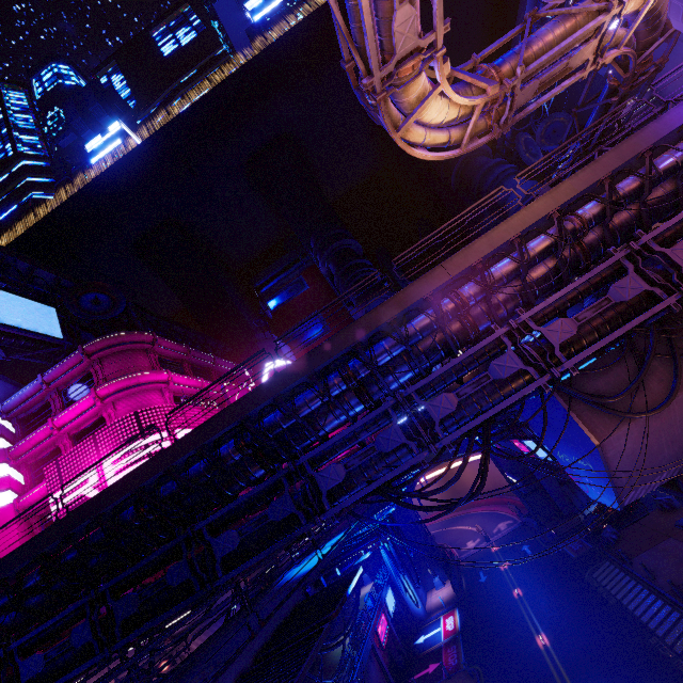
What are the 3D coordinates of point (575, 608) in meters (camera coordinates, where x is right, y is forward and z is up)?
(16.52, 24.08, -18.85)

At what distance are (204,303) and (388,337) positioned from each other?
58833 mm

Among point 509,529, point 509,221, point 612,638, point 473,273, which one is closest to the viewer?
point 509,221

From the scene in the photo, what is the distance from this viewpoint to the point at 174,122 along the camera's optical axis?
57.9m

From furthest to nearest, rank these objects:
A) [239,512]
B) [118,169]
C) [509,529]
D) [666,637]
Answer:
1. [118,169]
2. [509,529]
3. [666,637]
4. [239,512]

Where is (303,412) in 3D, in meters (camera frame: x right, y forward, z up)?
(-1.46, 13.18, -2.74)

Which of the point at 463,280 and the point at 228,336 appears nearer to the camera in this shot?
the point at 463,280

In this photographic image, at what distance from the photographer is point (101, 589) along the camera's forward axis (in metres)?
14.1

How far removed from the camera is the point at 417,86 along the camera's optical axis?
11688mm

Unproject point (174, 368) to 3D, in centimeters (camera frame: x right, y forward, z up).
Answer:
(-1805, 3691, -294)

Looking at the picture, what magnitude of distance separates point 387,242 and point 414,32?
6350cm

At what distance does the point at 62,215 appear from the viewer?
59.2m

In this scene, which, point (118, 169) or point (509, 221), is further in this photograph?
point (118, 169)

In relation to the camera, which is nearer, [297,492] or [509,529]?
[297,492]

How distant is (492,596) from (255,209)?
69.2 meters

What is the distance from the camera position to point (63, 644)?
46.4 ft

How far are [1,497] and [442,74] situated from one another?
1671 inches

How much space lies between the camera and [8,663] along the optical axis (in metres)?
14.6

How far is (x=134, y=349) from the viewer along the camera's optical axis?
3300cm

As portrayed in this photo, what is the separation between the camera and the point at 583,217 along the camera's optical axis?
39.8 feet

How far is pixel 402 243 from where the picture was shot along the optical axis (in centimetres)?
7056

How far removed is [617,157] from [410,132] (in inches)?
277

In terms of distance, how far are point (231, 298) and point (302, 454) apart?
183ft
